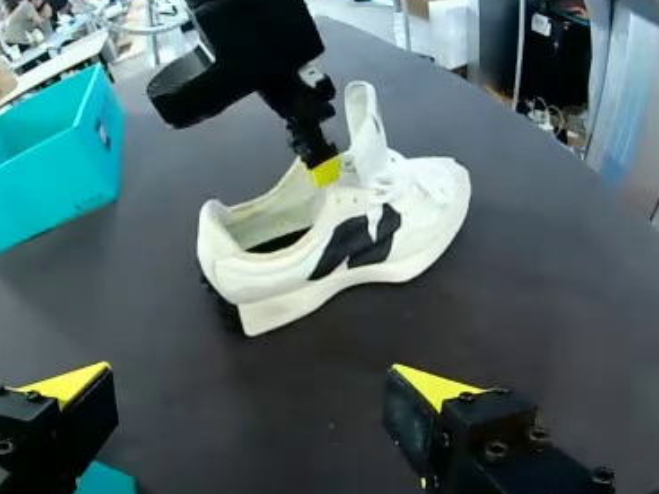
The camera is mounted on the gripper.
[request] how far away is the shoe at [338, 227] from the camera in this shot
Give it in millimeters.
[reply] 305 millimeters.
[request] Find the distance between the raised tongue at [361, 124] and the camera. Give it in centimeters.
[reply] 28.8 centimeters.
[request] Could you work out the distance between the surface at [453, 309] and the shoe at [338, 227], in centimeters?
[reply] 13.7 centimeters.
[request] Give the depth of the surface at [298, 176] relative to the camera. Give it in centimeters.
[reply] 33.8 centimeters.
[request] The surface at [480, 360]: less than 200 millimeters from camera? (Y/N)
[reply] N.
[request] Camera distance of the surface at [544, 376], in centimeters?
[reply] 28.3 centimeters.
